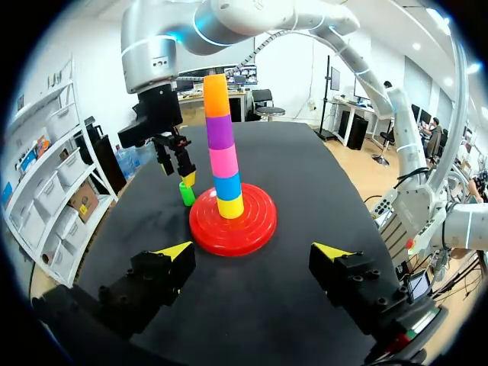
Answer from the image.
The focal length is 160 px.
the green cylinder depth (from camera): 0.33 m
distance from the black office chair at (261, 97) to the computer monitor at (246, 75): 0.78 m
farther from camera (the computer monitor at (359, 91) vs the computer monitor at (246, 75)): the computer monitor at (246, 75)
